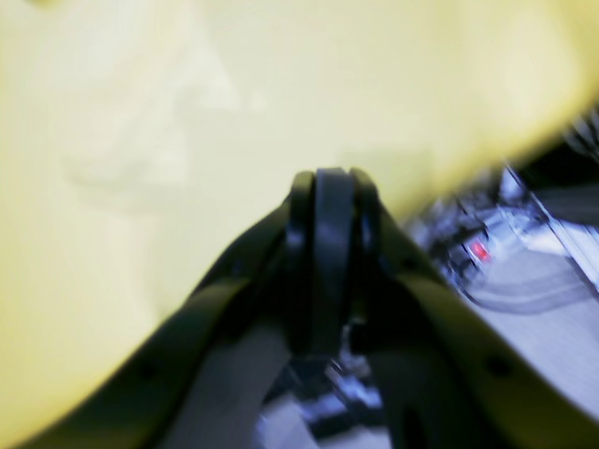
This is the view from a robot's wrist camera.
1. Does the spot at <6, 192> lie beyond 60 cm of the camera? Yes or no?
No.
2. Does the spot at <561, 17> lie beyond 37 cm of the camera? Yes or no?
No.
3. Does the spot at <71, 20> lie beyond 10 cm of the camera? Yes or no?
Yes.
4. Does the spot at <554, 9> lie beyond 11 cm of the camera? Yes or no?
Yes.
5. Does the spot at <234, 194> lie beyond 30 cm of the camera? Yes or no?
No.
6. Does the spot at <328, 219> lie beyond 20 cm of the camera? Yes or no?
No.
